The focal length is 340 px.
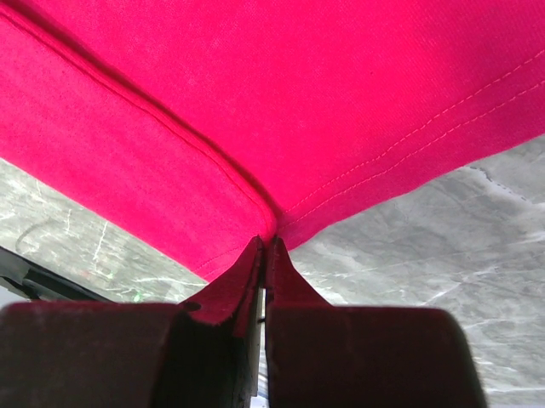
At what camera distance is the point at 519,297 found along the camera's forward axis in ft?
0.50

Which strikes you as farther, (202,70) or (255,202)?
(255,202)

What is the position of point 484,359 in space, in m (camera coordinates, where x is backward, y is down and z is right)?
(-0.209, 0.100, 0.130)

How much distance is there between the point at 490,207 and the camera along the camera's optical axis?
119 mm

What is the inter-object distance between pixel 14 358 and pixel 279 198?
11.7 centimetres

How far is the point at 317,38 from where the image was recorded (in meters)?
0.09

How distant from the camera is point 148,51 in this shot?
10.7 centimetres

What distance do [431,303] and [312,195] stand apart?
96 millimetres

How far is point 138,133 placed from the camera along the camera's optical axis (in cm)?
13.6

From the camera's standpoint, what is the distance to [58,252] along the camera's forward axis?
26.1 centimetres

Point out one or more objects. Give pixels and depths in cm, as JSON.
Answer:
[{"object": "shirt", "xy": [298, 102], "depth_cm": 10.7}]

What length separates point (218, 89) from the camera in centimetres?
11.1

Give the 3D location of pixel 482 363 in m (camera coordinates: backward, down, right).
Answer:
(-0.213, 0.104, 0.131)

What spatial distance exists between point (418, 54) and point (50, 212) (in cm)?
22.7

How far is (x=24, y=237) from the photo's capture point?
25.7cm

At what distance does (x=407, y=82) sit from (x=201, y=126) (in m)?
0.07

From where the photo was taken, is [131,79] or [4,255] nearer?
[131,79]

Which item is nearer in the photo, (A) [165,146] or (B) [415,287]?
(A) [165,146]
